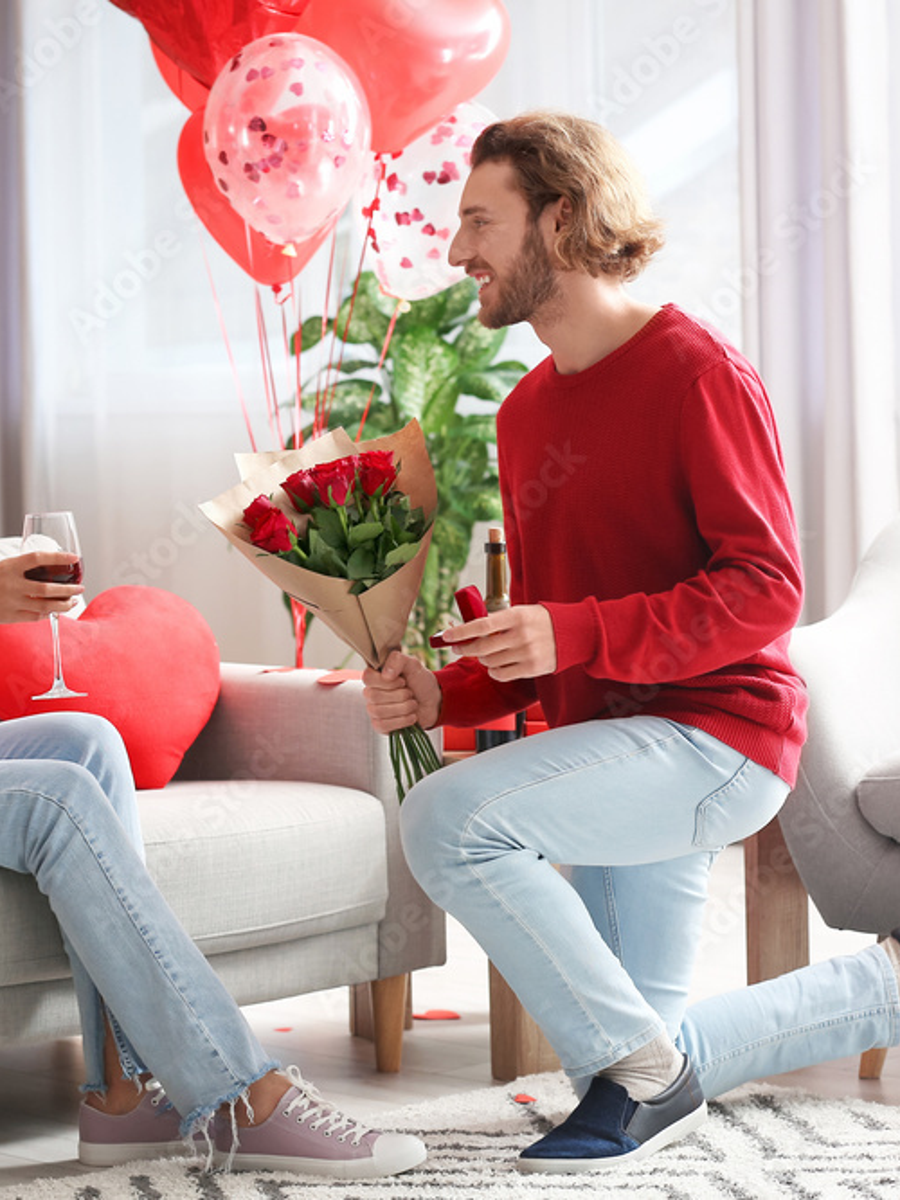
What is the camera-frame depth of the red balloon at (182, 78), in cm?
396.3
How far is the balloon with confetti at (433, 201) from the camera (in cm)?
373.8
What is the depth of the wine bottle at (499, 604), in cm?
246.3
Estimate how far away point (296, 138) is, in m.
3.336
